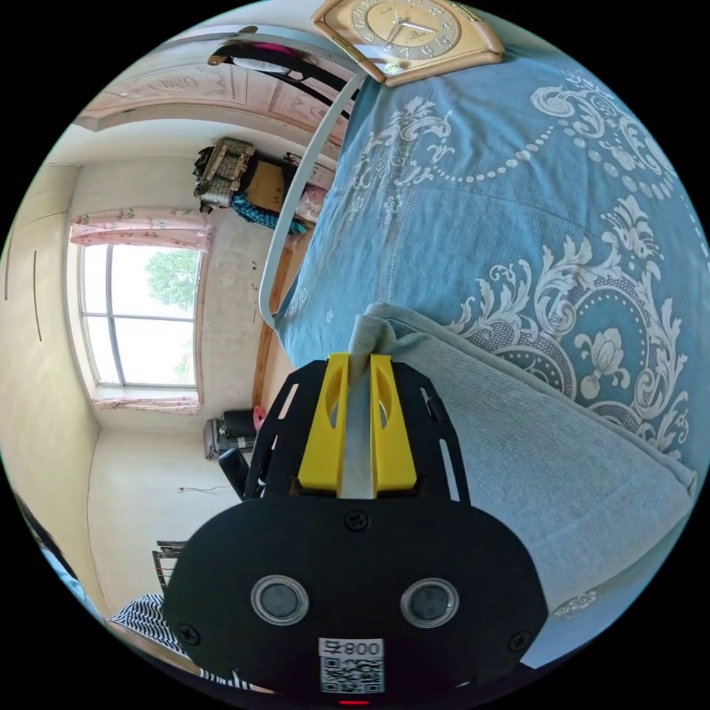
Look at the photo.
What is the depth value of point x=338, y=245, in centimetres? 61.2 cm
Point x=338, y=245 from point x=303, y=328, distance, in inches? 12.8 in
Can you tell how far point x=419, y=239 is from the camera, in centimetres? 37.4 cm
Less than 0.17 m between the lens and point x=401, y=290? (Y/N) N
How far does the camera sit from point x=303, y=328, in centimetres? 76.5 cm
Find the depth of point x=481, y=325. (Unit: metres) 0.286 m
